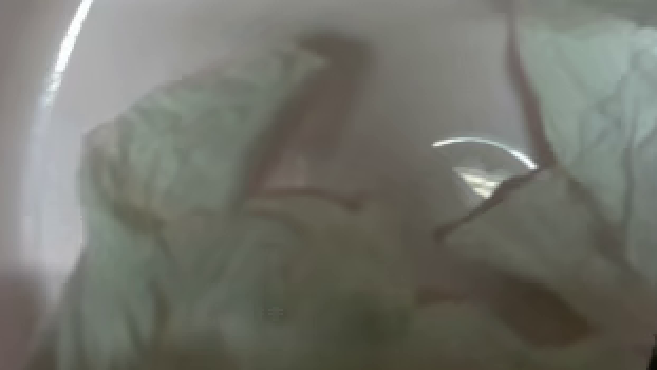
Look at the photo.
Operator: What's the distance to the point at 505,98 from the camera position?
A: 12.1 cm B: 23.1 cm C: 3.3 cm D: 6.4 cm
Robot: A
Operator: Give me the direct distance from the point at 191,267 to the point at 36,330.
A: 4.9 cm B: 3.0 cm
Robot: B
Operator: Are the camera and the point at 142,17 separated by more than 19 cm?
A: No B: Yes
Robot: A
